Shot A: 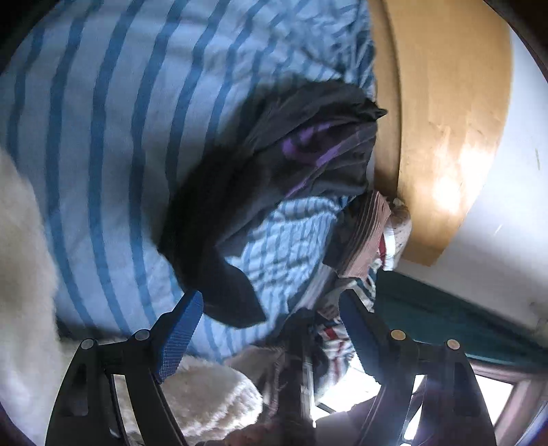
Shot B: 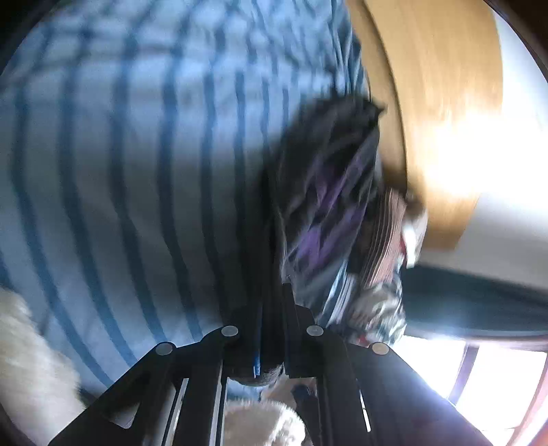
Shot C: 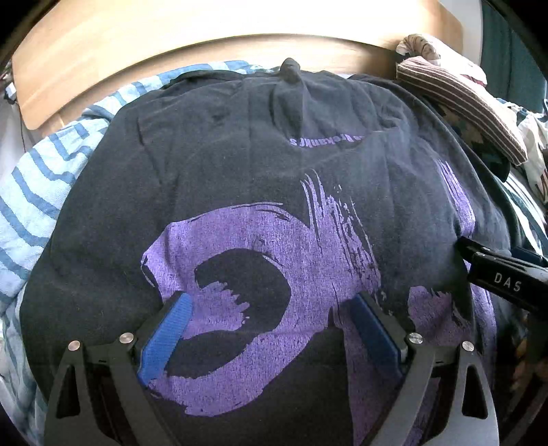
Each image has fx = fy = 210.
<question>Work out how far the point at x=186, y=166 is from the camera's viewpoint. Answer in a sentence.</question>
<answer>From where the picture was taken, the point at x=186, y=166 is about 153 mm away.</answer>
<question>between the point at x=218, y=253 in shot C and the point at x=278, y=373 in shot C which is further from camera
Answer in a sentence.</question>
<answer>Looking at the point at x=218, y=253 in shot C and the point at x=278, y=373 in shot C, the one further back is the point at x=218, y=253 in shot C.</answer>
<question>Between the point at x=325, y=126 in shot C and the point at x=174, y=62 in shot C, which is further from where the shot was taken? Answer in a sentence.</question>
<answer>Between the point at x=174, y=62 in shot C and the point at x=325, y=126 in shot C, the one lying at greater depth is the point at x=174, y=62 in shot C.</answer>
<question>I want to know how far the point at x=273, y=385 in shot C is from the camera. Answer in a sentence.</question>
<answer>The point at x=273, y=385 in shot C appears at a camera distance of 90 mm.</answer>
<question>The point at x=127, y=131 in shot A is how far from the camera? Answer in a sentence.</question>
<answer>Measured from the camera, the point at x=127, y=131 in shot A is 140 mm away.</answer>
